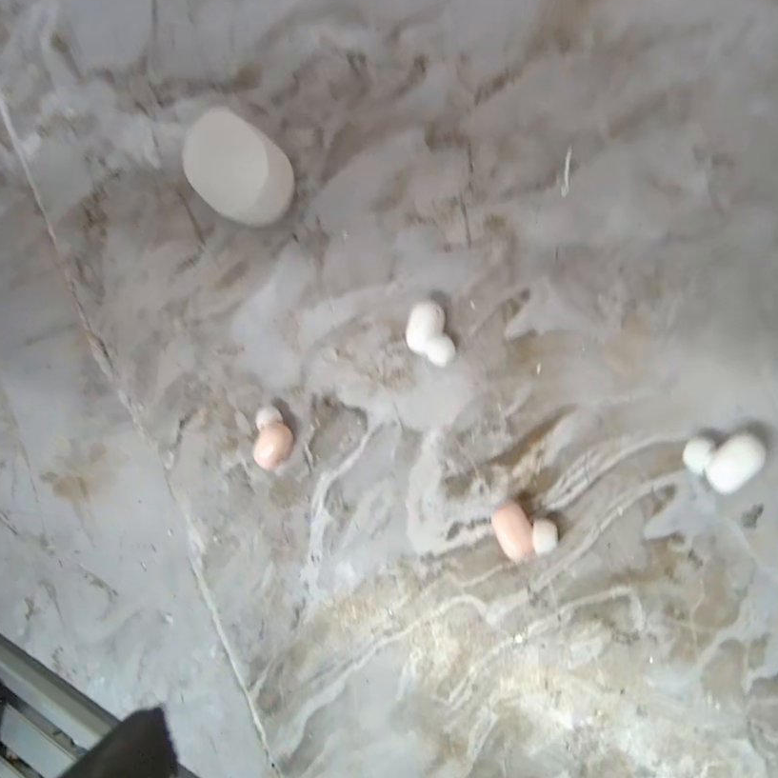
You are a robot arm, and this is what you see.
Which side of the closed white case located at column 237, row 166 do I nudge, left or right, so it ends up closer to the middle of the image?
left
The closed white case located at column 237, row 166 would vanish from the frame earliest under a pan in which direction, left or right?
right
